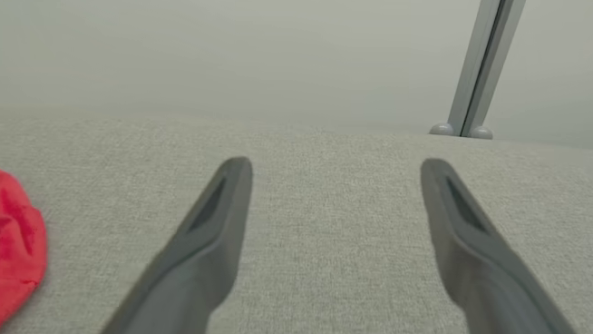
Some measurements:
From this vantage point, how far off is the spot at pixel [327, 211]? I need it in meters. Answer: I'd estimate 0.303 m.
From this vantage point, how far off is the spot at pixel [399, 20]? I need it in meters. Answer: I'd estimate 0.641 m.
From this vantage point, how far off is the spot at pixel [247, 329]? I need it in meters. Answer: I'd estimate 0.225 m.
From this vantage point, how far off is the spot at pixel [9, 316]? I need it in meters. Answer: I'd estimate 0.229 m.
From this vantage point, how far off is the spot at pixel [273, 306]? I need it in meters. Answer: I'd estimate 0.236 m.
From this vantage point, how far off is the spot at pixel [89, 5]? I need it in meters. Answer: I'd estimate 0.667 m.
